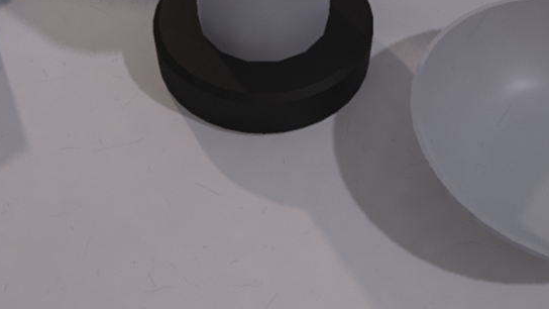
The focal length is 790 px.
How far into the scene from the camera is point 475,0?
527mm

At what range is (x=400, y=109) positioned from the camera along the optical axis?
47.2 cm

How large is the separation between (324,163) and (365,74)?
0.219 feet

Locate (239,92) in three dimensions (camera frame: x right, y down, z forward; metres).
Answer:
(-0.019, -0.034, 0.434)

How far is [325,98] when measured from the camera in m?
0.447

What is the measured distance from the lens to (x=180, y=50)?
0.452m

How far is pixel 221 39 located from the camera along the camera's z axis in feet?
1.456

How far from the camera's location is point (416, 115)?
15.94 inches

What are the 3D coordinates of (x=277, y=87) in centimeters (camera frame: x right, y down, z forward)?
(0.1, -3.7, 43.6)

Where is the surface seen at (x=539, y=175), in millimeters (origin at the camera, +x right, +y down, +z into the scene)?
(147, 11, 439)

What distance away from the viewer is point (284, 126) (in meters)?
0.452

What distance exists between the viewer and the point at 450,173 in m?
0.419

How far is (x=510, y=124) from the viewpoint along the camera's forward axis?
0.460 meters
